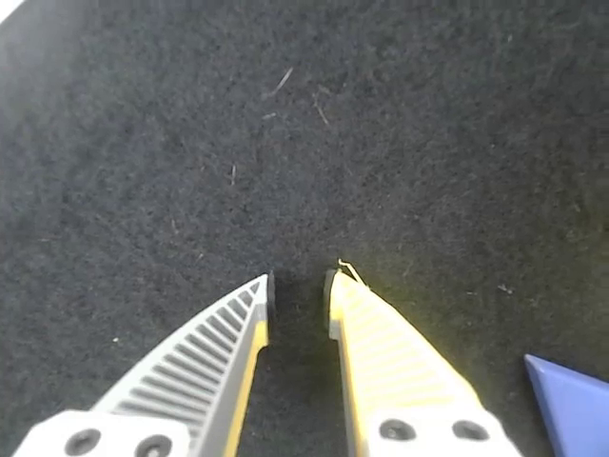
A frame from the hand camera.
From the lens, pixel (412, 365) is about 0.084 m away.
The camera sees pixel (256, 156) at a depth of 0.109 m.
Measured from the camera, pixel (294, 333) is 0.122 m away.
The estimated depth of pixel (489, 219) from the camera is 0.113 m.
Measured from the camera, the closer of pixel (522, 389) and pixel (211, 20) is pixel (211, 20).
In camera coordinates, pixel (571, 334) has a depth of 0.121 m.
